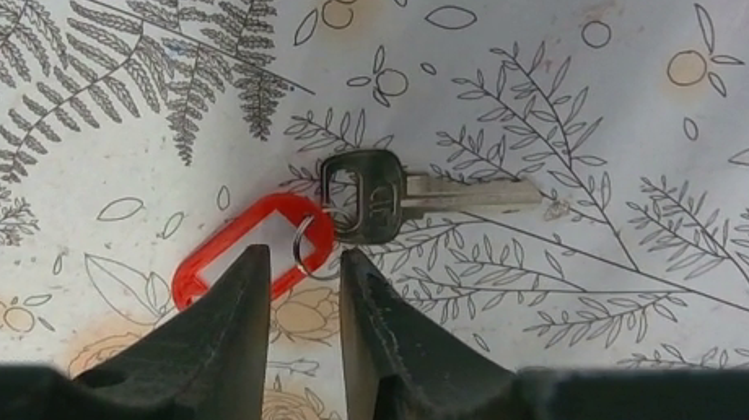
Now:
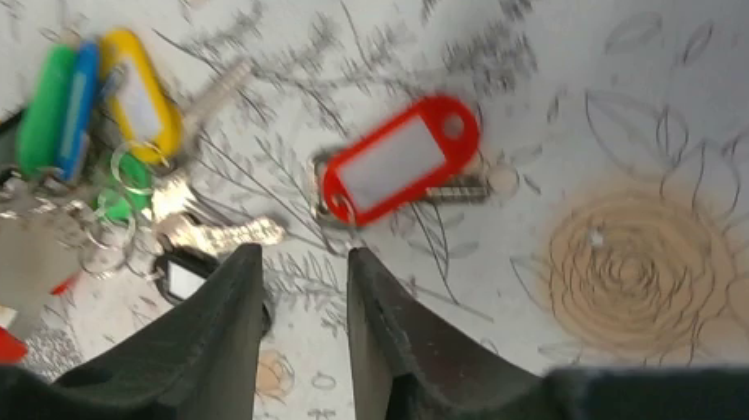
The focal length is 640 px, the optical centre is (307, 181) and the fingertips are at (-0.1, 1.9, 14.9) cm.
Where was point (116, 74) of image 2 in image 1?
out of view
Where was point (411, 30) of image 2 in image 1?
out of view
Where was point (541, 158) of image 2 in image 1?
[51, 303]
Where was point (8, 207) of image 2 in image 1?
out of view
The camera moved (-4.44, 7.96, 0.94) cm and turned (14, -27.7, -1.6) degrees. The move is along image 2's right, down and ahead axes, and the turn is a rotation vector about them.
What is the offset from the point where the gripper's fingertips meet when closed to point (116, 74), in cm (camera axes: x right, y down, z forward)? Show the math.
Match in image 1: out of view, so can't triangulate
Depth ~ 21.9 cm
Right of the camera = (x - centre x) * depth / focal length = (116 - 307) * 21.9 / 640 = -6.5 cm
Down from the camera = (y - centre y) * depth / focal length = (74 - 181) * 21.9 / 640 = -3.7 cm
Offset = (right, down, depth) - fingertips = (-6.5, -3.7, 21.9) - (-0.1, 1.9, 14.9) = (-6.4, -5.6, 7.0) cm
Between the fingers? no
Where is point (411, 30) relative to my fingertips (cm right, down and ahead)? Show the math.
Match in image 1: out of view, so can't triangulate
Depth ~ 17.1 cm
Right of the camera = (x - centre x) * depth / focal length = (411 - 307) * 17.1 / 640 = 2.8 cm
Down from the camera = (y - centre y) * depth / focal length = (30 - 181) * 17.1 / 640 = -4.0 cm
Offset = (right, down, depth) - fingertips = (2.8, -4.0, 17.1) - (-0.1, 1.9, 14.9) = (2.9, -5.9, 2.2) cm
Between the fingers? no
